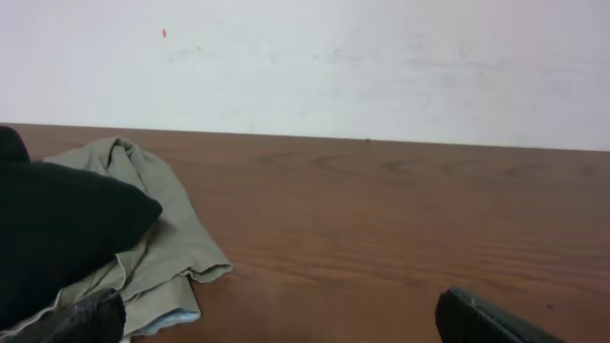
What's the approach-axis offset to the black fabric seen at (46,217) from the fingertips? 0.134 m
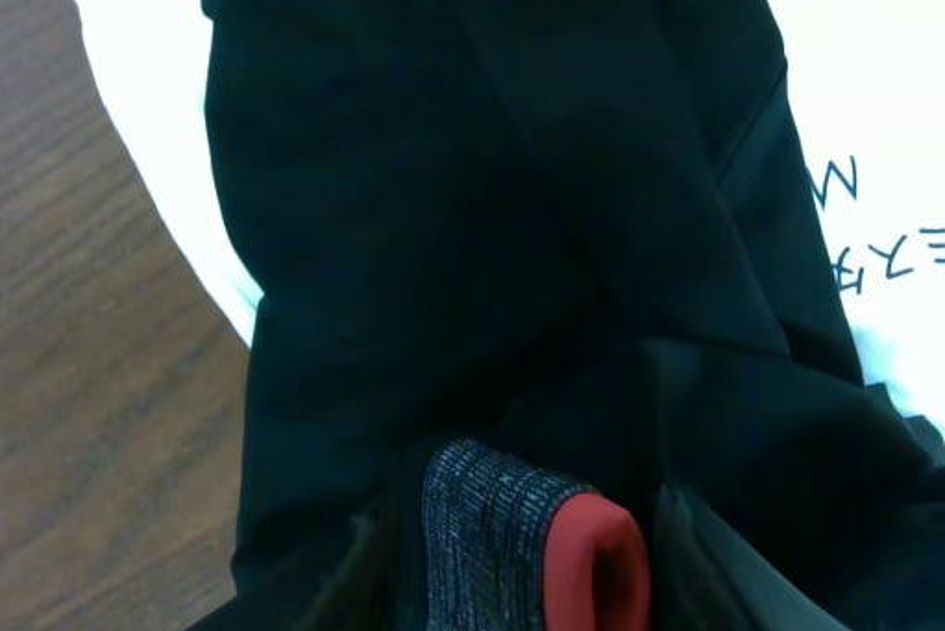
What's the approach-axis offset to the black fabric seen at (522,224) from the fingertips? 0.083 m
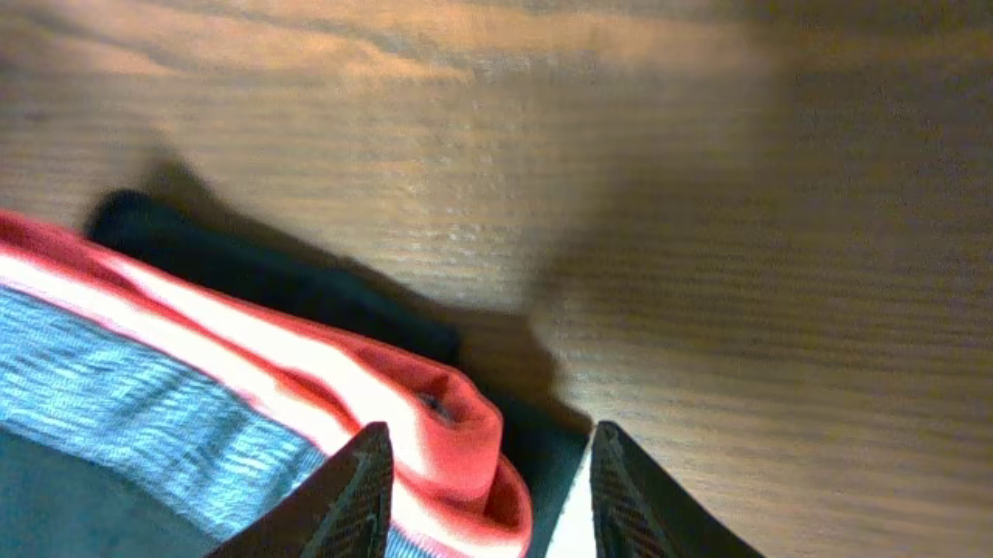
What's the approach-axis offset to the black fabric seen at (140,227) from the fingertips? 0.090 m
